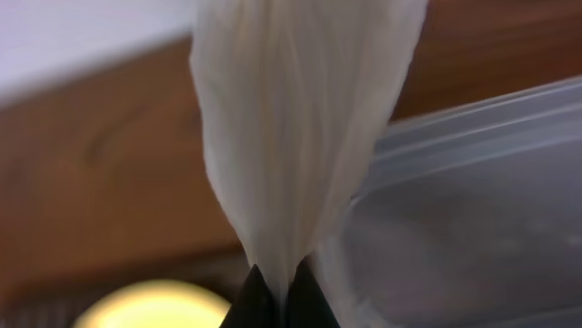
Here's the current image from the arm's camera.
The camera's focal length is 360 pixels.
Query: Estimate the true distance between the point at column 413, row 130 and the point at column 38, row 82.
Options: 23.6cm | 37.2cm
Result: 37.2cm
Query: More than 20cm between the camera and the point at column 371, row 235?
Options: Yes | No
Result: Yes
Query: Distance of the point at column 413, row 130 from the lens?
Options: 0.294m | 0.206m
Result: 0.294m
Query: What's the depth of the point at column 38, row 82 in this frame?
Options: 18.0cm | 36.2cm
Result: 36.2cm
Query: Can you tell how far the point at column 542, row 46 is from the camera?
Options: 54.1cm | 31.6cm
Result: 31.6cm
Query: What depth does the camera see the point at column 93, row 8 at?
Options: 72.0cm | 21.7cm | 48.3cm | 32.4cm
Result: 32.4cm
